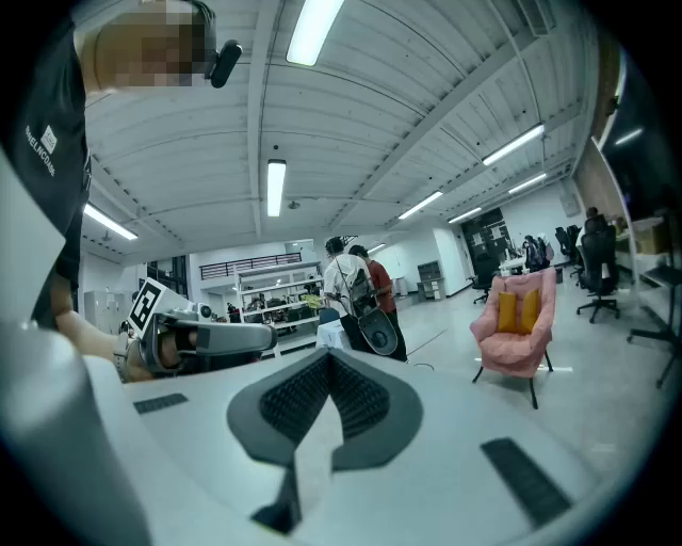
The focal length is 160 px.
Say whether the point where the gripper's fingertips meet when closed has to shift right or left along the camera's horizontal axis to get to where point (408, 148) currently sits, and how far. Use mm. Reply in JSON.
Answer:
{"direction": "right", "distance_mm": 997}

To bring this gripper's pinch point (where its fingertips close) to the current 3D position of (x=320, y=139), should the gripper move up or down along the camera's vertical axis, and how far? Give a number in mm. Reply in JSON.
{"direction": "up", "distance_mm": 1606}

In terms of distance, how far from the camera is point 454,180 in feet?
9.19

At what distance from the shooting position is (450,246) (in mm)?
4782

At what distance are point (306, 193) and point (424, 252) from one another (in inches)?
163.99

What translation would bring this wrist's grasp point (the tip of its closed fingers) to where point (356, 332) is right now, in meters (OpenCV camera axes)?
(0.225, 0.541, 1.381)

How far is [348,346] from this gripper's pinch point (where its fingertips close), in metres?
1.74

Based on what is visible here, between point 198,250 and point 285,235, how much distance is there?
1984 millimetres

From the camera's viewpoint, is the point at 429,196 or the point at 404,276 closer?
the point at 429,196

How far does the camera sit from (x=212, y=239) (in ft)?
9.90

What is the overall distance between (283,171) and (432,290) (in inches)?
211.35

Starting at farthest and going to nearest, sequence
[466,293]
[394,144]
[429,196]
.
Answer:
[466,293]
[429,196]
[394,144]

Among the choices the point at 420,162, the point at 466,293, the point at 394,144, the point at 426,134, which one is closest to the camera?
the point at 426,134

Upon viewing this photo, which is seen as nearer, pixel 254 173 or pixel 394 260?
pixel 254 173

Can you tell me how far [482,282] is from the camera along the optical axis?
2.93m

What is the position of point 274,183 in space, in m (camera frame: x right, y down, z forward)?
(-0.700, -1.023, 1.710)

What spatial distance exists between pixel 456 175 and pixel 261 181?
3794 millimetres

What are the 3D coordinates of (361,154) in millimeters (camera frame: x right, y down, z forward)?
(394, -1636, 1962)

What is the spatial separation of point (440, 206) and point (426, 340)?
4004mm

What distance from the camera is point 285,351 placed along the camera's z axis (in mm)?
3010

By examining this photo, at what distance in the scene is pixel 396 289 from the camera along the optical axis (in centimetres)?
523.8

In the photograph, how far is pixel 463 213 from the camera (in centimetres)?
405.8

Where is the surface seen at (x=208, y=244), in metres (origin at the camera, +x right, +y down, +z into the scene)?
(-2.725, -0.562, 2.973)

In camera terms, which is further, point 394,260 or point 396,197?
point 394,260

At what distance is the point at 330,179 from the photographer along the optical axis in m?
2.40

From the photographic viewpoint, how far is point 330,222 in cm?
399.8

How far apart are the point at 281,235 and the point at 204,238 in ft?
5.77
